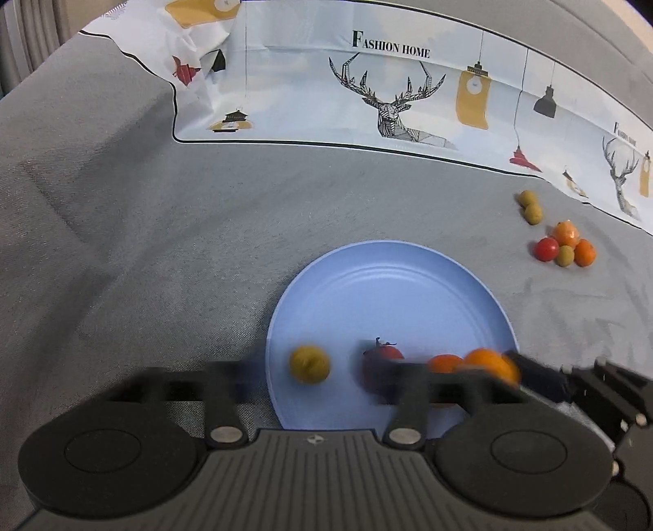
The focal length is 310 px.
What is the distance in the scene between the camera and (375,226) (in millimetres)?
285

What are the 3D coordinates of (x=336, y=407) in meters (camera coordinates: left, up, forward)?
(-0.012, -0.089, 0.188)

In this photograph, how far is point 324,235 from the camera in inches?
10.67

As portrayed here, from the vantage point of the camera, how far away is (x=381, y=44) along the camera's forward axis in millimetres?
361

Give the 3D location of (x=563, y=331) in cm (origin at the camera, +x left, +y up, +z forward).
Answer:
(-25.9, -6.2, 23.8)

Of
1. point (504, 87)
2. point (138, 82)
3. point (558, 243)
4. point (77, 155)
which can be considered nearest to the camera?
point (77, 155)

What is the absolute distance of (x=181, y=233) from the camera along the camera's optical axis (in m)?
0.257

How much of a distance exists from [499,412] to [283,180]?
292mm

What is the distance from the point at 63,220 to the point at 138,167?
0.114m

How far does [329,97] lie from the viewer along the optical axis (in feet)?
1.360

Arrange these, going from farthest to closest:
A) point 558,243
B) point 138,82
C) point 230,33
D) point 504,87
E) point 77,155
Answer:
point 504,87, point 230,33, point 558,243, point 138,82, point 77,155

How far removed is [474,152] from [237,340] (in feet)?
1.376

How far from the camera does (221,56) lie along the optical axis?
364 mm

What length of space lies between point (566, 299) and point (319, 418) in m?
0.302

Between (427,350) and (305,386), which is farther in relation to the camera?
(427,350)

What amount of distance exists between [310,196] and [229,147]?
0.130 metres

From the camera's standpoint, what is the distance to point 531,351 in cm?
22.6

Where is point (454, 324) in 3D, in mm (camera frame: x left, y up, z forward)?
(-111, -42, 228)

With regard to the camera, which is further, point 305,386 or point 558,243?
point 558,243

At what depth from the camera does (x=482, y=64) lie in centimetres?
36.0

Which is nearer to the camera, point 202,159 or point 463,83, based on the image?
point 202,159

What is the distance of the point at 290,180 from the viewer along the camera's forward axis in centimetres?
30.8

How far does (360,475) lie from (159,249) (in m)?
0.254
